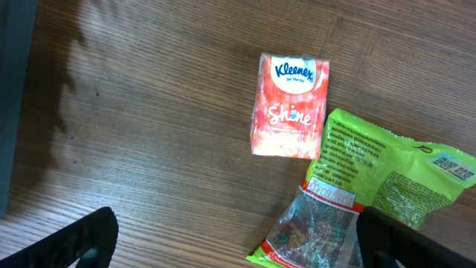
For the barcode at (443, 163) to be deleted by the crop, which half of the frame should be trimmed off, left or right?
Right.
Which sits closer to the frame's left border: the barcode at (443, 163) or the packet at (293, 77)?
The packet.
